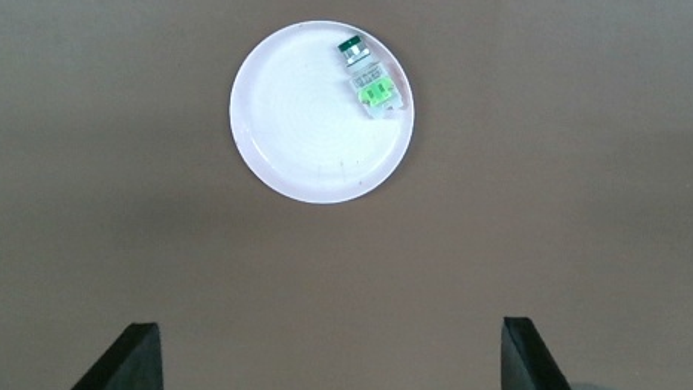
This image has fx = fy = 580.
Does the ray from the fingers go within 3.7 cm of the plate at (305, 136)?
no
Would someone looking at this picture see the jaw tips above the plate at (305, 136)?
no
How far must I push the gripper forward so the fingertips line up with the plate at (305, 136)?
roughly 0.434 m
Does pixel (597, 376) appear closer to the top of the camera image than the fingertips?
no
